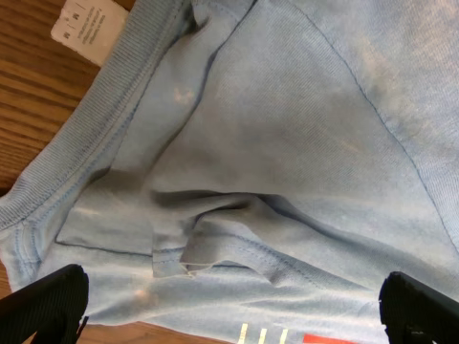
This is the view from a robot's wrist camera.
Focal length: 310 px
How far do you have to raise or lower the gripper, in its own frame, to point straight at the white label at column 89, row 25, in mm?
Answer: 71mm up
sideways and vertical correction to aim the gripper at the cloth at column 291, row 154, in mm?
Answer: 27mm right, 15mm up
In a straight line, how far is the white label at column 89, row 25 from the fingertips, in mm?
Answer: 118mm
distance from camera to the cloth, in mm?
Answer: 148mm
